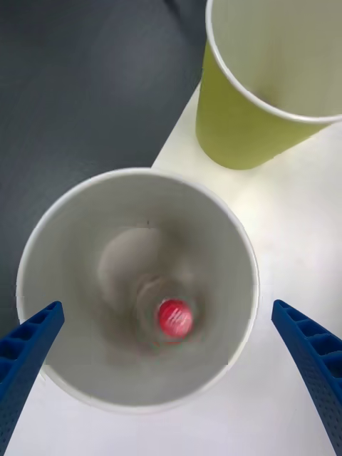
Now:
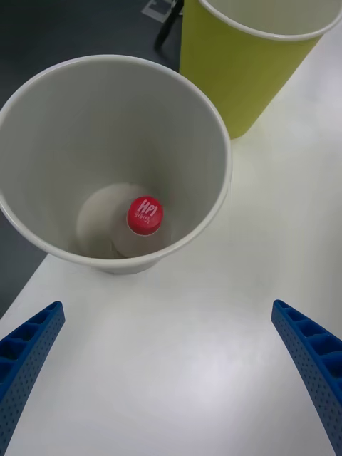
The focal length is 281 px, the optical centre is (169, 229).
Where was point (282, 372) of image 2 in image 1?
[292, 404]
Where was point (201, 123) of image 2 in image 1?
[228, 233]
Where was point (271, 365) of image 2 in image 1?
[281, 399]
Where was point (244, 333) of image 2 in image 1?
[258, 371]
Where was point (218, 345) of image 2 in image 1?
[234, 381]
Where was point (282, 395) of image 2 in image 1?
[290, 424]
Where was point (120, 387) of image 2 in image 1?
[147, 419]
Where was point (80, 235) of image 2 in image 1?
[103, 282]
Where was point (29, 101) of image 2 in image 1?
[51, 230]
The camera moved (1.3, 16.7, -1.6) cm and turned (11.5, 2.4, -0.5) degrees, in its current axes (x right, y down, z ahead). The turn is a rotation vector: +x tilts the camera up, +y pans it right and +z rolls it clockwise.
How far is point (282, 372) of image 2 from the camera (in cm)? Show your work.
Match in image 1: (292, 404)
Lens distortion: small
Without the rotation = (292, 404) rotated by (-11.5, -2.4, 0.5) degrees = (295, 491)
Parallax in y = 491 − 372 = 119 px
Pixels from centre = 491 − 229 = 262 px
Depth = (focal length × move down − pixels from centre × move ahead) ÷ parallax = (281 × 16.7 − 262 × (-1.6)) ÷ 119 = (4692.7 − (-419.2)) ÷ 119 = 5111.9 ÷ 119 = 43.0 cm
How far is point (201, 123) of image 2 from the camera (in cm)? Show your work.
Match in image 1: (228, 233)
Lens distortion: small
Without the rotation = (228, 233) rotated by (-11.5, -2.4, 0.5) degrees = (217, 291)
Parallax in y = 291 − 123 = 168 px
Pixels from centre = 291 − 229 = 62 px
Depth = (focal length × move down − pixels from centre × move ahead) ÷ parallax = (281 × 16.7 − 62 × (-1.6)) ÷ 168 = (4692.7 − (-99.2)) ÷ 168 = 4791.9 ÷ 168 = 28.5 cm
